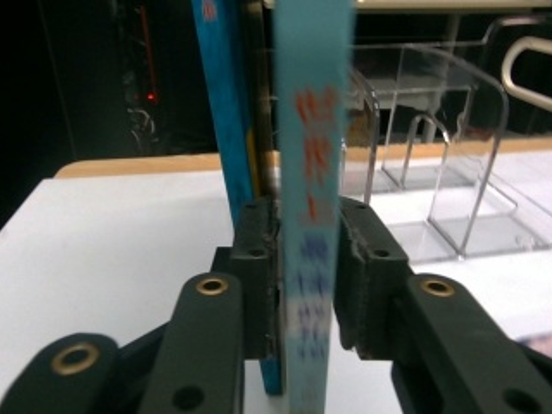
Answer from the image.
Prompt: Tell me the distance from the camera to the surface at <194, 328>. (Unit: cm) Just the number.
Response: 6.0

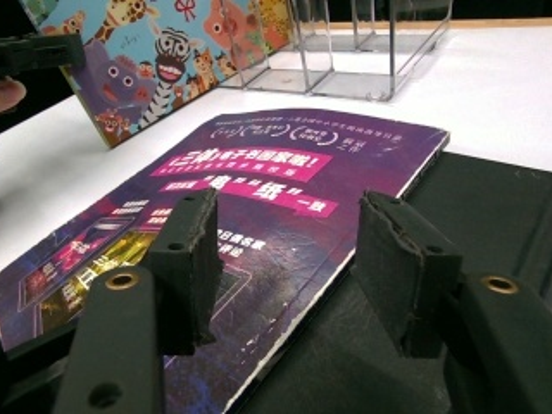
Prompt: Tell me the distance from the camera to the purple magazine at <238, 214>. (Unit: cm) Just the number.
Response: 17.0

